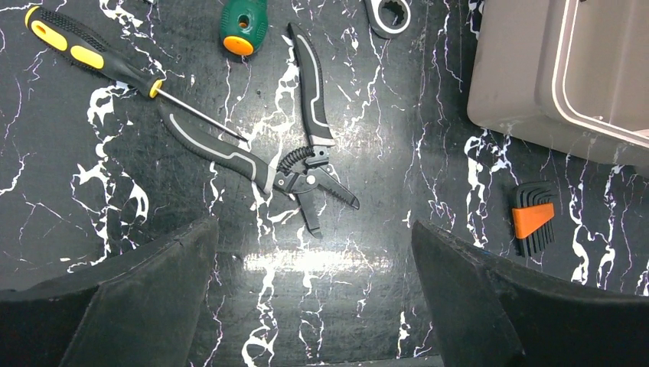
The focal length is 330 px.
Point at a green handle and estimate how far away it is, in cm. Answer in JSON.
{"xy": [244, 17], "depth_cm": 23.2}
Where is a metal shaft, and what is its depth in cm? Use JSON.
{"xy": [165, 95], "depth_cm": 24.3}
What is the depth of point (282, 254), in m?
0.277
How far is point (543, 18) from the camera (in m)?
0.229
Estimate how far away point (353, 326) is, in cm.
29.5
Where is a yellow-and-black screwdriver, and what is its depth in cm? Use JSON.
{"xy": [68, 36], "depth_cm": 21.2}
